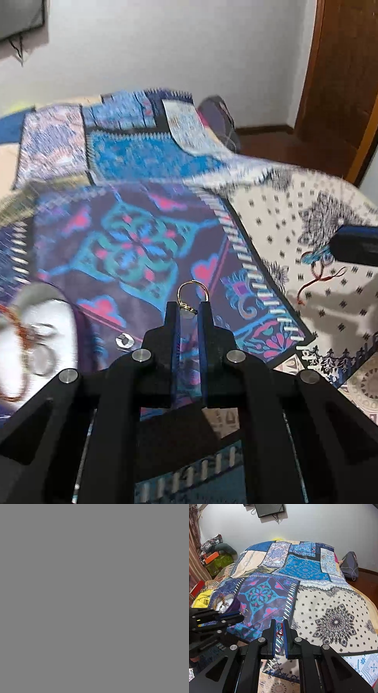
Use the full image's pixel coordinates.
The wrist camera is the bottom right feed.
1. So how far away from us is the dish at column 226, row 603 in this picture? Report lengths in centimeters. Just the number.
23.5
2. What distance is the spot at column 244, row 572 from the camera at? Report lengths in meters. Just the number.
0.522
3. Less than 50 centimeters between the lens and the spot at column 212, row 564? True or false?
false
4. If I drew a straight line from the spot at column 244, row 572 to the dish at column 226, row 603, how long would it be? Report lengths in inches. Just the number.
13.7
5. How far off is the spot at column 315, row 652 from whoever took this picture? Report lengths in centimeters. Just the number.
6.3
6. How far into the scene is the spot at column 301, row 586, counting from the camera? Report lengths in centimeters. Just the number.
27.6
